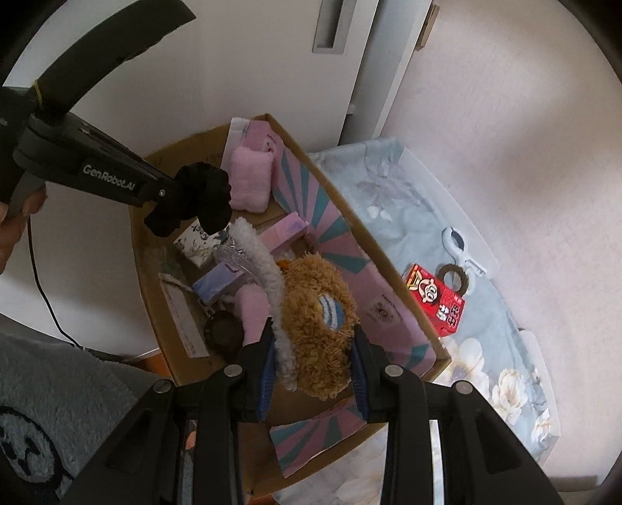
Where in the image can you see a floral bedsheet? x=408, y=217
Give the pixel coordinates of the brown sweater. I can't tell, because I don't see any brown sweater.
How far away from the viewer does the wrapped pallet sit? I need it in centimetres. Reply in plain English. I can't spot any wrapped pallet.
Point to a black scrunchie, then give the depth in centimetres. x=198, y=201, 19.1 cm
